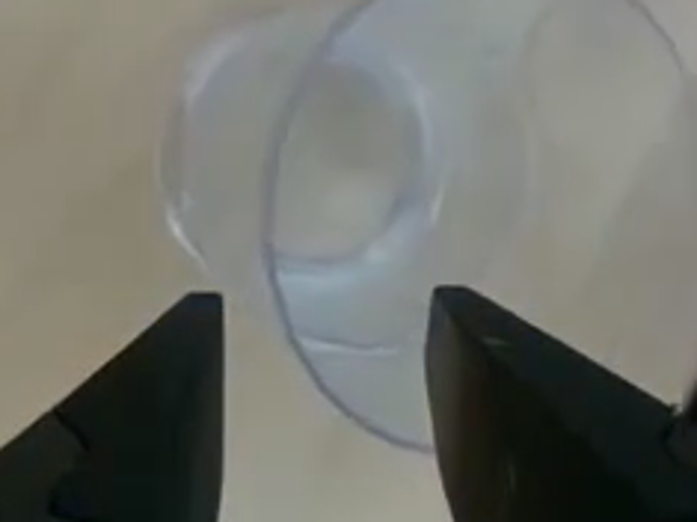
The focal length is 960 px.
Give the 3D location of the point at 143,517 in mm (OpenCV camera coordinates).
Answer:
(-14, 18, 67)

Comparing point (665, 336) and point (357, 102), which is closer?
point (357, 102)

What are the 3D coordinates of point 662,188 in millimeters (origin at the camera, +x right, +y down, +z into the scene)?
(78, -19, 253)

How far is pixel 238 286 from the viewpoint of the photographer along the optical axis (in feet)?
0.69

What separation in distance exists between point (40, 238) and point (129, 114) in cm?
3.2

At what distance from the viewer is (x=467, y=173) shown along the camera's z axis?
229mm

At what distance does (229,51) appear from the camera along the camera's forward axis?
20.1 cm

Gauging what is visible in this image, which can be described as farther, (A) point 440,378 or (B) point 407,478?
(B) point 407,478

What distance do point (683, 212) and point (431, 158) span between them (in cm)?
7.4

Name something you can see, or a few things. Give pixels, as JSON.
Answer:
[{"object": "glass", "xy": [401, 185]}]

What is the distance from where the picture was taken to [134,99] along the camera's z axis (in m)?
0.19

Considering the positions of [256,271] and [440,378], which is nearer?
[440,378]

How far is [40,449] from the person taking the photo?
0.07 meters

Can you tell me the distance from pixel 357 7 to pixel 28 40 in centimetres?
7.3

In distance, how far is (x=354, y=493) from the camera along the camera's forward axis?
233mm

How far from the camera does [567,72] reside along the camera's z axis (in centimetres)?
23.6

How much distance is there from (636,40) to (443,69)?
0.05 m

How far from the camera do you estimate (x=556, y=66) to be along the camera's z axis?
0.23m
